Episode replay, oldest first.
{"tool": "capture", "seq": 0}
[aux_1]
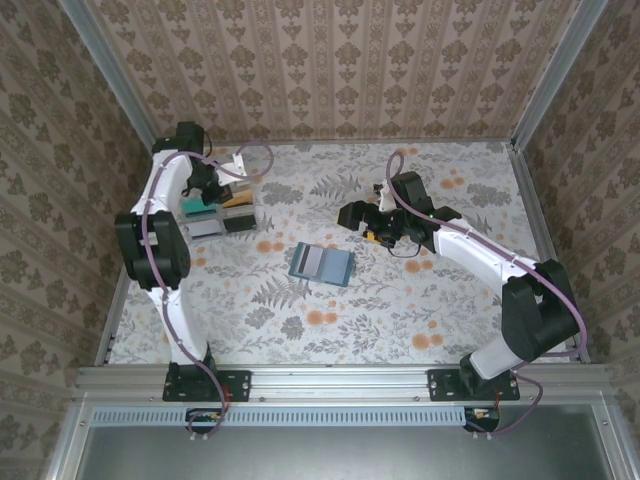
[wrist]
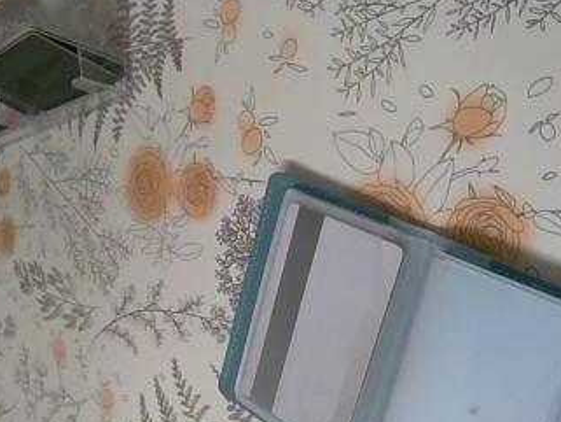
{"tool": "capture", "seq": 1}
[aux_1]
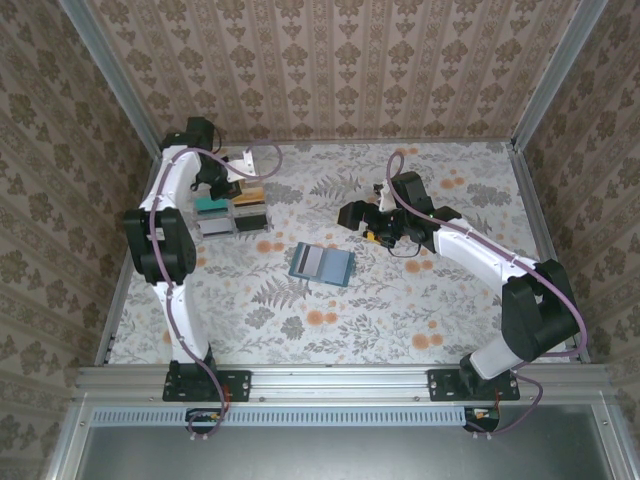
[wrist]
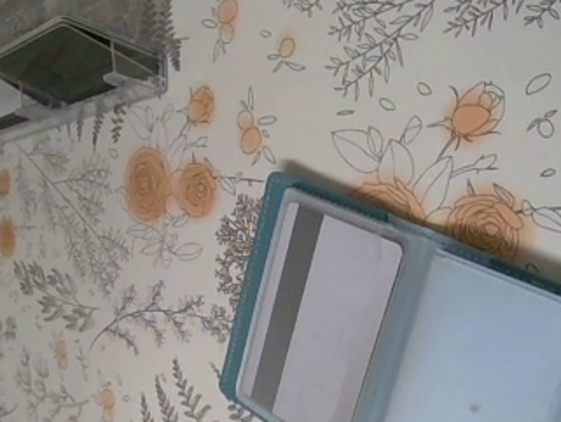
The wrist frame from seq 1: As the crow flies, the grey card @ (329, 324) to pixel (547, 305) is 3.2 inches.
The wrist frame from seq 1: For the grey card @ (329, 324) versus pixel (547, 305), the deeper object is the grey card @ (329, 324).
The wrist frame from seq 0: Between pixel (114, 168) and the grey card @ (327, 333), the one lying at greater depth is pixel (114, 168).
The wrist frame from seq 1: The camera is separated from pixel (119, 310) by 14.9 inches.
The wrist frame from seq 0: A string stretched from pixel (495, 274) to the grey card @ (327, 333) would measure 2.8 inches.
